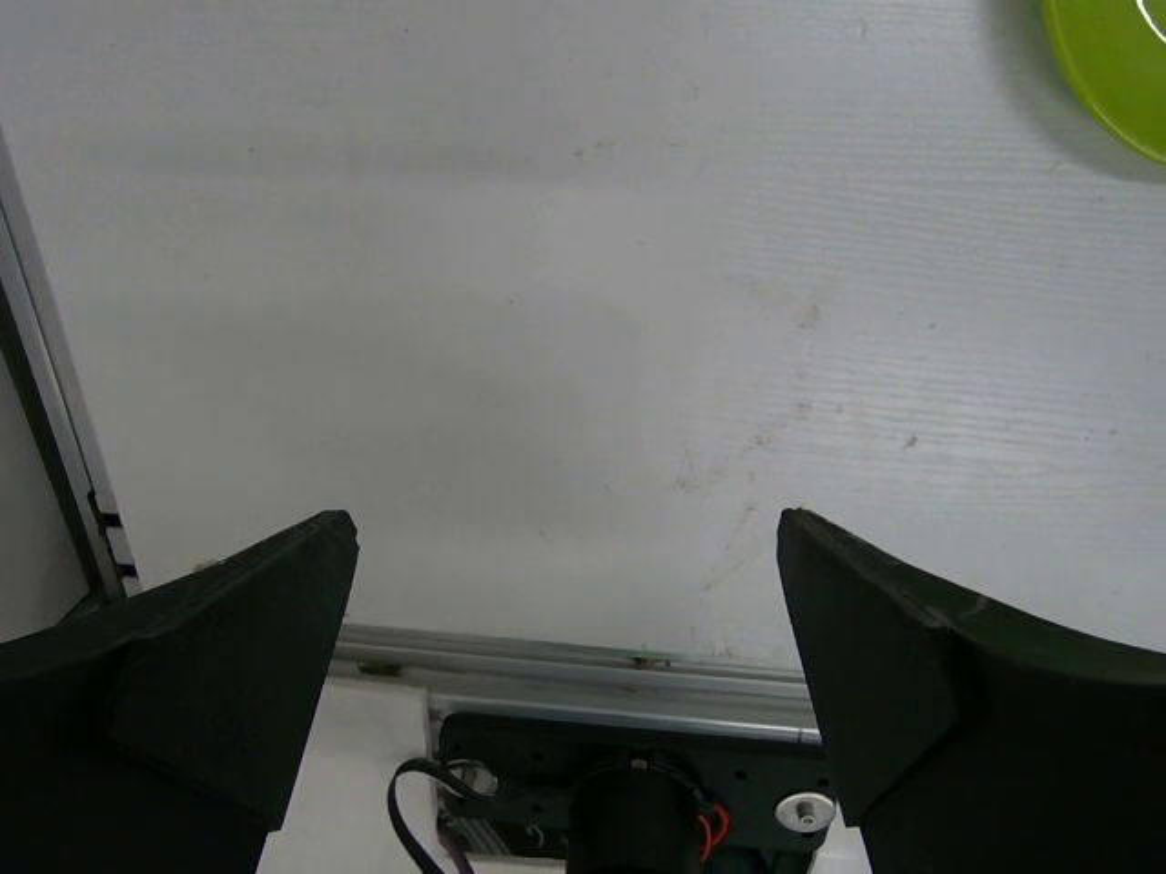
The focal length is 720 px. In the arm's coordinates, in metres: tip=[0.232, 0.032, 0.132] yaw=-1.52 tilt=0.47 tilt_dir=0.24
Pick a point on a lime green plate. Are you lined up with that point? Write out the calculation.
Lime green plate: at (1106, 40)
Going straight down, the gripper lands at: (604, 353)
Gap right in the image ≈ 0.140 m
Gap up in the image ≈ 0.097 m
Image right, in the arm's axes = (cos(yaw), sin(yaw)) = (cos(-1.52), sin(-1.52)) = (0.051, -0.999)
Image up, in the arm's axes = (-sin(yaw), cos(yaw)) = (0.999, 0.051)
Move = gap right × image right + gap up × image up = 0.140 × (0.051, -0.999) + 0.097 × (0.999, 0.051) = (0.104, -0.135) m
Goal = tip + move = (0.232, 0.032) + (0.104, -0.135) = (0.336, -0.103) m
Length of the move = √(0.104² + (-0.135)²) = 0.170 m
Lined up (within 0.02 m)? 0.170 ≥ 0.02, so no
